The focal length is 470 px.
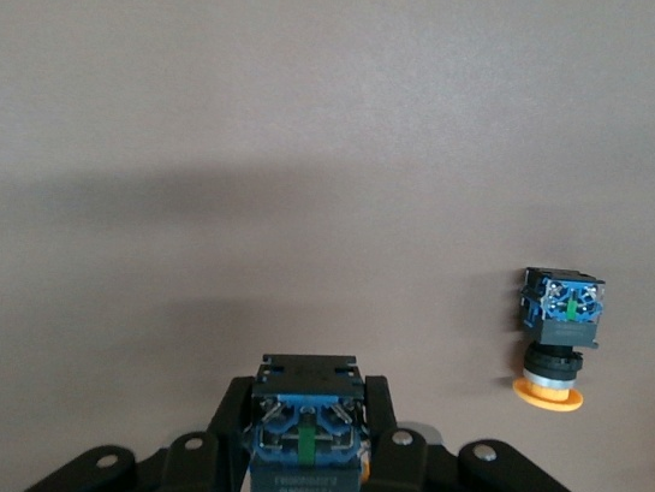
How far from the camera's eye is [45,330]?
0.910 feet

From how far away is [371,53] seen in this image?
246 mm

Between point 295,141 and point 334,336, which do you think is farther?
point 334,336

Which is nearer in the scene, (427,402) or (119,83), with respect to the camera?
(119,83)

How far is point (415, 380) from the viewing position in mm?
289

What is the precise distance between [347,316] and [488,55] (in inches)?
6.58

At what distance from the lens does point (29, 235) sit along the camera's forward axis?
26.5cm

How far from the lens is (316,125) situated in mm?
254

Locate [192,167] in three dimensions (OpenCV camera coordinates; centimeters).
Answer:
(-7.5, -4.3, 25.9)

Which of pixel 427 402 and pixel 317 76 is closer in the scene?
pixel 317 76

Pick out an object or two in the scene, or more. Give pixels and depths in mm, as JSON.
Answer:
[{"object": "orange-yellow cap", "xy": [547, 396], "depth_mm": 266}]

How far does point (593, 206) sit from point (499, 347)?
101 mm

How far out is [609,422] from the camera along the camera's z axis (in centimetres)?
29.9

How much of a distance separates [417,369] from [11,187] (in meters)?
0.26

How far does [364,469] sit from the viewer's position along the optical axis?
145 millimetres

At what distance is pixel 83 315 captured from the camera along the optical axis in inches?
10.86

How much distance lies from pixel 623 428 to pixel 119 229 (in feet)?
1.11

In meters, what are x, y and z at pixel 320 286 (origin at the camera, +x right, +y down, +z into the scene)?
(-0.004, 0.024, 0.275)
